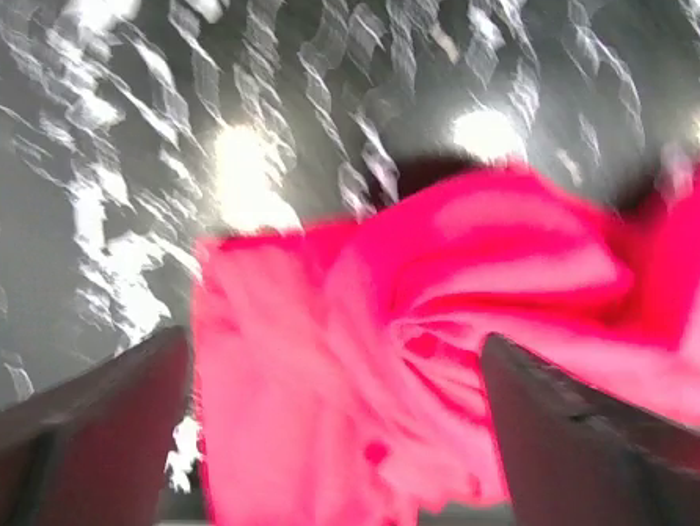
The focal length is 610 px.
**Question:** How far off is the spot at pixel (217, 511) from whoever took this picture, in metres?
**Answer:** The camera is 0.370 m from the spot at pixel (217, 511).

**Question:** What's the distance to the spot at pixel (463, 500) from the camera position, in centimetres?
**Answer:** Maybe 36.9 cm.

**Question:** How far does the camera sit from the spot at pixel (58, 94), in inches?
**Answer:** Depth: 12.4 in.

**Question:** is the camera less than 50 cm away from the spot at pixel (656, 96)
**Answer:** Yes

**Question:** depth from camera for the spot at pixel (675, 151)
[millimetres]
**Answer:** I'd estimate 314 mm.

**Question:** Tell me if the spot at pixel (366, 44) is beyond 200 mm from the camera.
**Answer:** Yes

